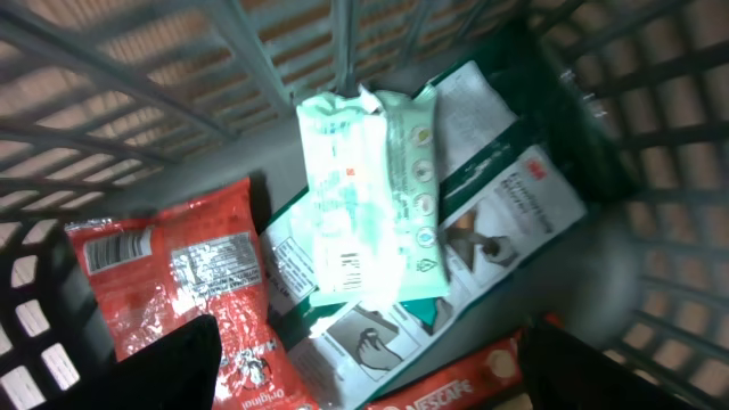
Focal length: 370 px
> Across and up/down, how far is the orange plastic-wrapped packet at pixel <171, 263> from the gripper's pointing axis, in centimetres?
10.5 left / 4.3 down
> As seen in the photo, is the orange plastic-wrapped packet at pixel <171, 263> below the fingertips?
no
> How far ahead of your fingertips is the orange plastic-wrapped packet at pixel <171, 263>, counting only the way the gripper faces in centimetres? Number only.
9.3
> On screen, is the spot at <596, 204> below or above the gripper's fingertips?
above
